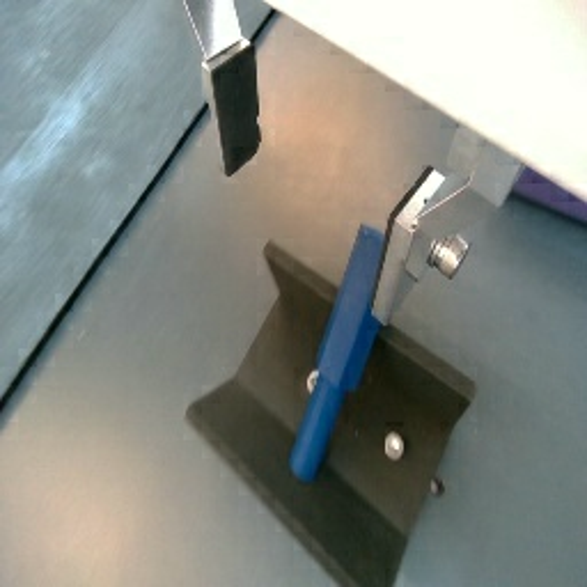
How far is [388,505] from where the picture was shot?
18.6cm

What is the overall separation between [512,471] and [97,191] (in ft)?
1.040

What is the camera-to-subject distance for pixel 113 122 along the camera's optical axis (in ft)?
0.952

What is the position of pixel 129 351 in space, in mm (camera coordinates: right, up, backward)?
(-115, -32, -260)

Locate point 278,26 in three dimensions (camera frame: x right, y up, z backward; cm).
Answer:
(-0.8, 19.4, -34.5)

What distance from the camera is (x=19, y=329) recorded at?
266mm

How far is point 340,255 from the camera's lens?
249mm

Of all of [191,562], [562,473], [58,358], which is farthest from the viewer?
[58,358]

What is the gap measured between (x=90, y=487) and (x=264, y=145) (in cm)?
22.7

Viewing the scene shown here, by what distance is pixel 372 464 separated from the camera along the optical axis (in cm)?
19.4

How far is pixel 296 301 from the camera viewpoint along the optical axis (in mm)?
221

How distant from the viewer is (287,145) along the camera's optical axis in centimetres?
29.2

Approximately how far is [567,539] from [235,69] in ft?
0.728

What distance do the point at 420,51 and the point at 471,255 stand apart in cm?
19.3

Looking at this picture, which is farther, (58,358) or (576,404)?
(58,358)

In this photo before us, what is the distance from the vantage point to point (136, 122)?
0.976ft

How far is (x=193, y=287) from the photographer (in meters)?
0.266

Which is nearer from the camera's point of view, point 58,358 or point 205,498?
point 205,498

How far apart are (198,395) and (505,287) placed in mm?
201

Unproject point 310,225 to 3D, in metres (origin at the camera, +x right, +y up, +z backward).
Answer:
(0.017, 0.037, -0.262)

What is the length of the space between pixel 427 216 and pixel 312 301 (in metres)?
0.110

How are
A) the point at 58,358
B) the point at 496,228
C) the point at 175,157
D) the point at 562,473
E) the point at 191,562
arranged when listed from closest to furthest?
the point at 562,473 < the point at 191,562 < the point at 496,228 < the point at 58,358 < the point at 175,157

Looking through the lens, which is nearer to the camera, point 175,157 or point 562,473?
point 562,473
